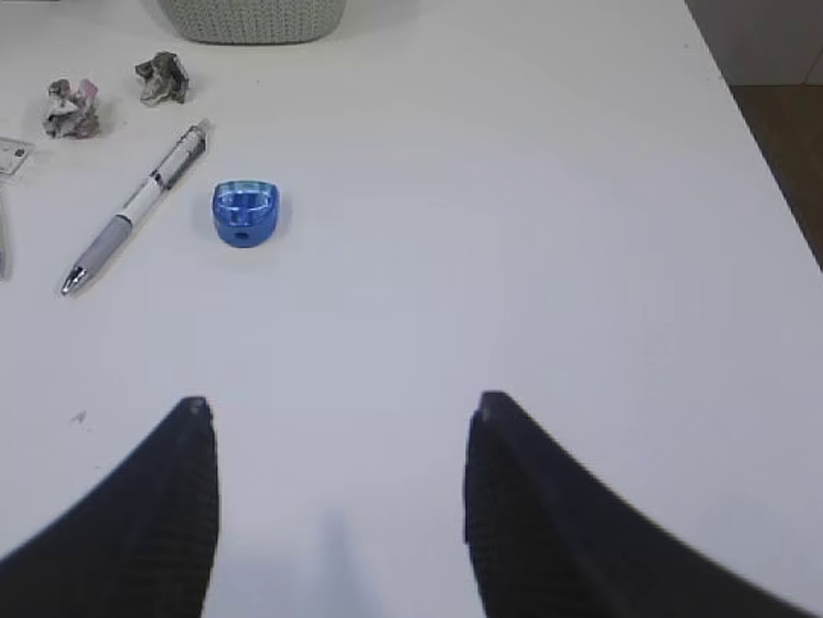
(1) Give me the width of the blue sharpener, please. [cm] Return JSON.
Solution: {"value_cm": 3.6}
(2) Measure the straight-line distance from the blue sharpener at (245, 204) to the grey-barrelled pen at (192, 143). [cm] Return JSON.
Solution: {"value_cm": 7.1}
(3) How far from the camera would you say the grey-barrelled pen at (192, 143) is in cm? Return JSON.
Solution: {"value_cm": 46.7}
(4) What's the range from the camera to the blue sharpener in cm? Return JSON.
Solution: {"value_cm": 42.5}
